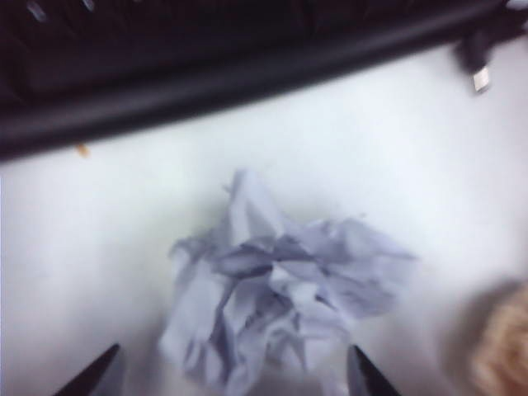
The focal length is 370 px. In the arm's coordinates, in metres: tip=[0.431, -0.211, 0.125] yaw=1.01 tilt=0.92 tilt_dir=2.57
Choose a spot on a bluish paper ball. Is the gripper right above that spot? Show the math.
Bluish paper ball: at (280, 302)
Spot straight below the gripper: (238, 350)
Error right in the picture ≈ 0.013 m
Error up in the picture ≈ 0.014 m
Picture right, in the arm's axes = (cos(yaw), sin(yaw)) = (cos(1.01), sin(1.01)) = (0.532, 0.847)
Picture up, in the arm's axes = (-sin(yaw), cos(yaw)) = (-0.847, 0.532)
Move = error right × picture right + error up × picture up = 0.013 × (0.532, 0.847) + 0.014 × (-0.847, 0.532) = (-0.005, 0.018) m
Goal = tip + move = (0.431, -0.211) + (-0.005, 0.018) = (0.426, -0.193) m
Distance to move = √((-0.005)² + 0.018²) = 0.019 m
Lined up (within 0.02 m)? 0.019 < 0.02, so yes
